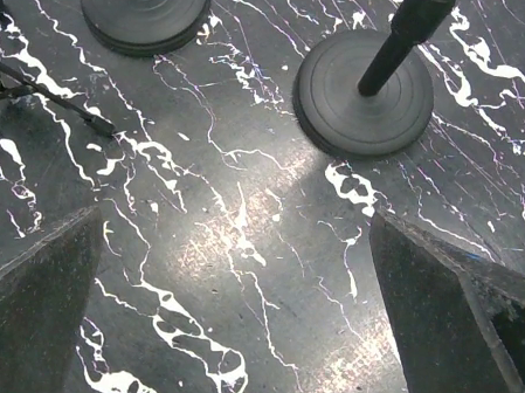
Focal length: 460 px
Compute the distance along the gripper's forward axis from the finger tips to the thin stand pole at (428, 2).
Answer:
Close to 12.9 cm.
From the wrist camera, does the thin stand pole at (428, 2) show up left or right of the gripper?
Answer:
Right for the thin stand pole at (428, 2).
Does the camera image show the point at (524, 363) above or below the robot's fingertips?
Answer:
In the camera image, the point at (524, 363) is below the robot's fingertips.
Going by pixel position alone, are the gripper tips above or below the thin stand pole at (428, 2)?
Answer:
The gripper tips appear below the thin stand pole at (428, 2) in the frame.
